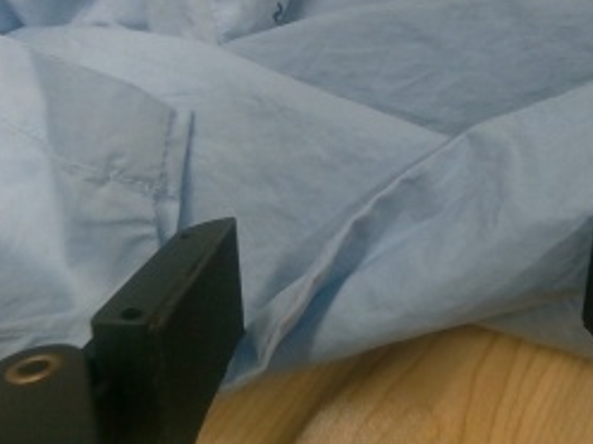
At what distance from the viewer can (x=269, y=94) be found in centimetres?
12.1

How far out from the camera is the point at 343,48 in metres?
0.137

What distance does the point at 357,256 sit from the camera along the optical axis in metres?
0.100

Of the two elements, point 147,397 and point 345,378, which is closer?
point 147,397

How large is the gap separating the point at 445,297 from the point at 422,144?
3.3 cm

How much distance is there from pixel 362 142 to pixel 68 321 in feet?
0.223

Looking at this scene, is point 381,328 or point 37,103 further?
point 37,103

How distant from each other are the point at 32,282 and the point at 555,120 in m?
0.108

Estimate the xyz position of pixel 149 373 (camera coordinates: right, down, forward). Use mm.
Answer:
(-19, 19, 69)

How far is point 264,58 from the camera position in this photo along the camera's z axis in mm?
140

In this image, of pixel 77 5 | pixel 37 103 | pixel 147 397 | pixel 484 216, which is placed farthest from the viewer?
pixel 77 5

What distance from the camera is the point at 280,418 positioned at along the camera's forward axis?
12.3cm

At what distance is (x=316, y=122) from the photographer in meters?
0.116

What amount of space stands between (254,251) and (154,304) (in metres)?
0.042

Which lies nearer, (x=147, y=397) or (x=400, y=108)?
(x=147, y=397)

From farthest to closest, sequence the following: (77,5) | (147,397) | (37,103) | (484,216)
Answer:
(77,5), (37,103), (484,216), (147,397)

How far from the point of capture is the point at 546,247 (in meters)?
0.089

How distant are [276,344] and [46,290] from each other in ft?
0.150

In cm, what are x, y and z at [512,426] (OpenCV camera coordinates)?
(5.2, 4.9, 12.0)

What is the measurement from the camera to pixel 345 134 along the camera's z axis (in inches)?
4.47

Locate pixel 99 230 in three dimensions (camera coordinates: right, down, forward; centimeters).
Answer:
(-3.9, 0.2, 11.0)

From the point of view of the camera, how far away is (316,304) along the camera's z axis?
98 millimetres

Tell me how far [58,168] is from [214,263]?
0.161 ft
